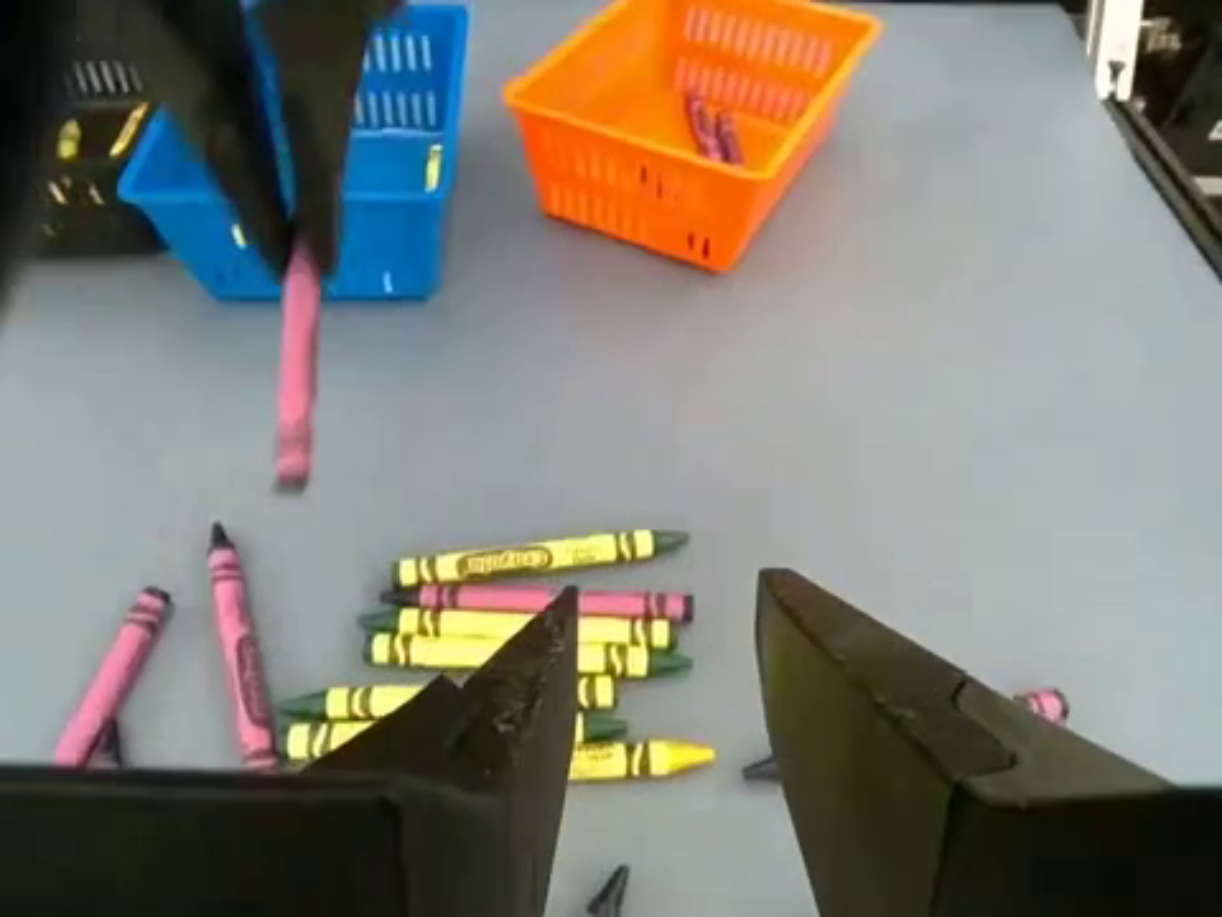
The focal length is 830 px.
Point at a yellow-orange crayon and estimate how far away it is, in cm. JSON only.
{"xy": [408, 650], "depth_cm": 23.2}
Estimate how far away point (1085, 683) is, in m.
0.236
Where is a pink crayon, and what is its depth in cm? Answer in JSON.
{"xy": [148, 612], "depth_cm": 23.6}
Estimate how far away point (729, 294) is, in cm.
33.8
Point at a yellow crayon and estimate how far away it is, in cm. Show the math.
Location: (602, 548)
Endpoints: (395, 575), (685, 538)
Apparent span = √((685 − 395)² + (575 − 538)²) = 292 px
Actual span ≈ 9.0 cm
Distance from the camera = focal length × actual span / apparent span = 830 × 9.0 / 292 = 25.6 cm
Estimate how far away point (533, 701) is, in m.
0.070
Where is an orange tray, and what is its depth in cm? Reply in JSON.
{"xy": [759, 54], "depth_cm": 40.4}
